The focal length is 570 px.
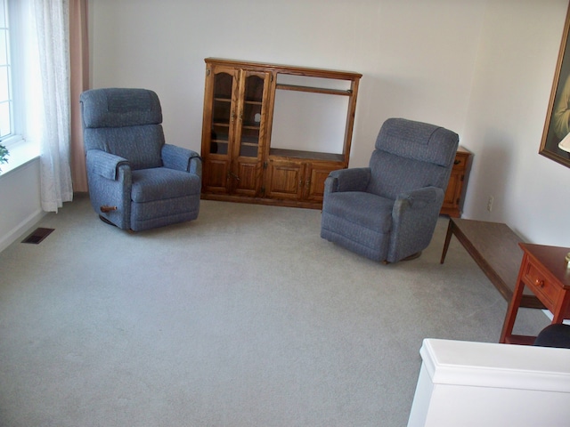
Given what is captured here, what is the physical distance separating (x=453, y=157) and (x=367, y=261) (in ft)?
3.40

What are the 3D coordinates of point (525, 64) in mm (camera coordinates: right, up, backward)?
(1861, 1152, -4426)

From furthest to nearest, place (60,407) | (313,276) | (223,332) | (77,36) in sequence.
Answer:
(77,36), (313,276), (223,332), (60,407)

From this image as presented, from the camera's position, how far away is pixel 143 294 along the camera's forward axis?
3.39 meters

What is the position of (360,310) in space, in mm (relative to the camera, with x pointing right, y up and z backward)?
(454, -588, -3453)

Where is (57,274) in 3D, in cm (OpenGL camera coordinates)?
(-141, -38, -354)

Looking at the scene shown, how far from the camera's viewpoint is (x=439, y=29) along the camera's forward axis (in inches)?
214

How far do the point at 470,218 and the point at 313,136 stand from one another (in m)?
1.69

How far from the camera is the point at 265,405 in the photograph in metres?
2.50

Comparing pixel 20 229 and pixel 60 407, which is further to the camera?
pixel 20 229

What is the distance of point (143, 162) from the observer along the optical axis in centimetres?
472

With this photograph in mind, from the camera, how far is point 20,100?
4512 millimetres

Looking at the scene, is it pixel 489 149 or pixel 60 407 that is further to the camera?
pixel 489 149

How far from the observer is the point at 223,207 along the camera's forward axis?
5.18 m

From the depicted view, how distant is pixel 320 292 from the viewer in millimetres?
3652

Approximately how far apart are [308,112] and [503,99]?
180 cm

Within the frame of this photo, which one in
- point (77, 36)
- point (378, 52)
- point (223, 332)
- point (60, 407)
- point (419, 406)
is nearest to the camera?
point (419, 406)

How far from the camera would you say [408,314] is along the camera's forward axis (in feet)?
11.4

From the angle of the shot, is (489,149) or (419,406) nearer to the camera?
(419,406)

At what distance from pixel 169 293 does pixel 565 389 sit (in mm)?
2480

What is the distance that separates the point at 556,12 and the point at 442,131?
111 centimetres

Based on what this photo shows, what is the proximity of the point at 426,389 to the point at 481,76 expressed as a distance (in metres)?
4.56

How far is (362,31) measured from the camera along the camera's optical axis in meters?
5.43
